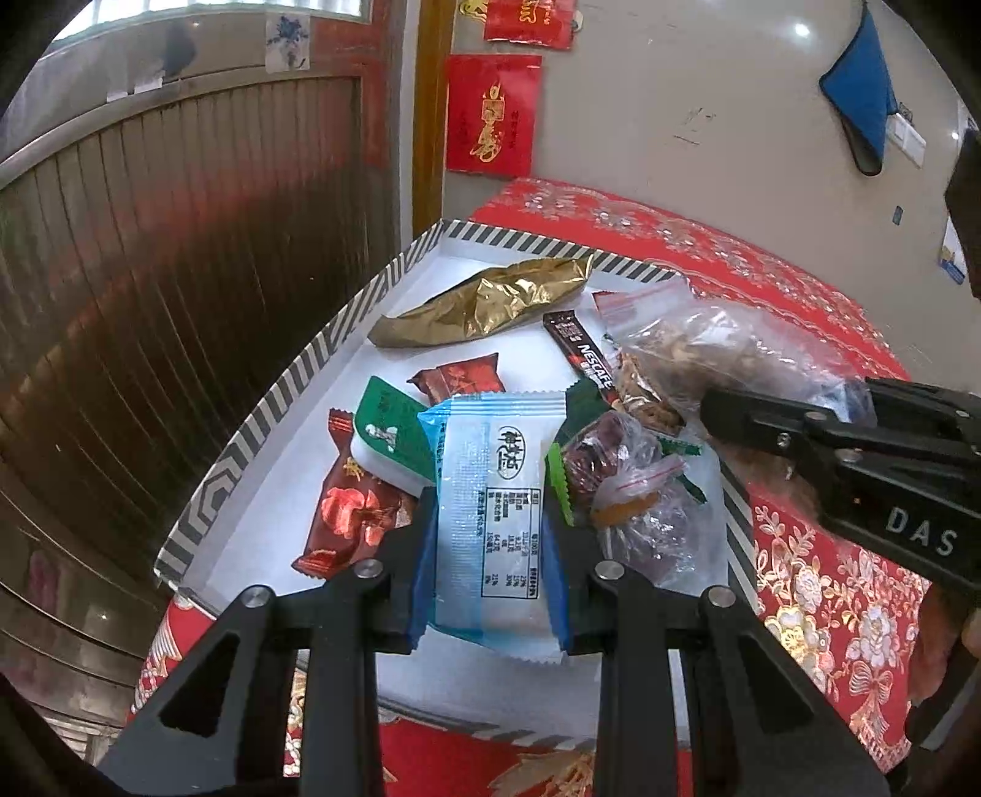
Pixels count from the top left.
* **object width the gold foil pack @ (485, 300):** 4.2 cm
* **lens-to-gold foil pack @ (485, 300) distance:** 23.9 cm
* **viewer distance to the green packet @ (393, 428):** 13.6 cm
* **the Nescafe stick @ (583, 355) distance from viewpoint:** 22.8 cm
